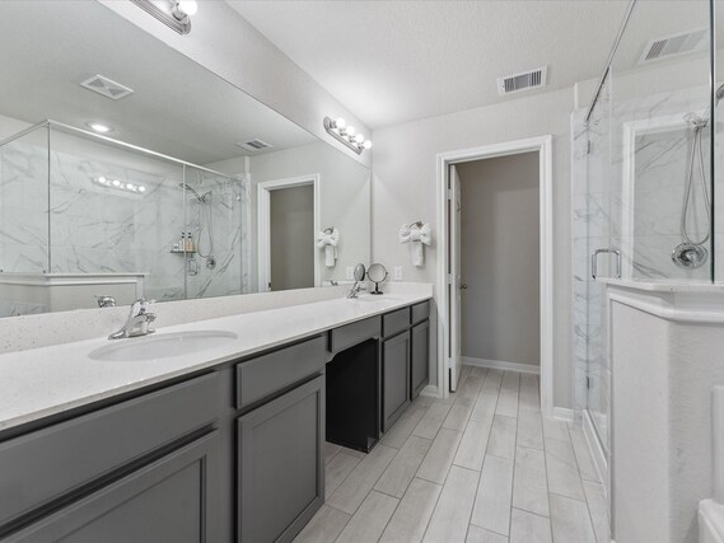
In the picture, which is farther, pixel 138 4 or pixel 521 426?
pixel 521 426

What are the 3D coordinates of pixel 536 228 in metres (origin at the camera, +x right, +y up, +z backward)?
(1.73, 0.43, -3.36)

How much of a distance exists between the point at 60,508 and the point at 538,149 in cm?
301

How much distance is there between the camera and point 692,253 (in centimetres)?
126

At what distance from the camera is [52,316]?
3.46 feet

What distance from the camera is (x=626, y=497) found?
1172 millimetres

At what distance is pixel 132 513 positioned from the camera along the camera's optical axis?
0.73 m

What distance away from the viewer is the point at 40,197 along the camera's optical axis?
40.5 inches

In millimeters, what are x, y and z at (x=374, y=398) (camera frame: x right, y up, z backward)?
(70, -736, -1929)

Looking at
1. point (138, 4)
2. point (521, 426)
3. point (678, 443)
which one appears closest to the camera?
point (678, 443)

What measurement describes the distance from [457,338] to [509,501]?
1.57 meters

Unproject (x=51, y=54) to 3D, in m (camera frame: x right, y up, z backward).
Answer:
(-1.03, 0.72, -1.08)

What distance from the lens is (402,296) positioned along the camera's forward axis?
275 centimetres

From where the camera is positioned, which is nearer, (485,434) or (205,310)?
(205,310)

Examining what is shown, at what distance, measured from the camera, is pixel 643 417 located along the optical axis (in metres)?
1.03

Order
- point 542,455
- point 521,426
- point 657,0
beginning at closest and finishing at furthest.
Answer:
1. point 657,0
2. point 542,455
3. point 521,426

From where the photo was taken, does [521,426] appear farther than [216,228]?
Yes

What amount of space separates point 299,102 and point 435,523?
7.91 feet

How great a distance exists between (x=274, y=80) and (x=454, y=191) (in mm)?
1732

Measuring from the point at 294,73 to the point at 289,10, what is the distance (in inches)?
16.9

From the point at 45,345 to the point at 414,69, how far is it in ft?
7.79

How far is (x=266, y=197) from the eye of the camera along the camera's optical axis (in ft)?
6.43

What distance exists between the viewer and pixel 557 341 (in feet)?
8.15
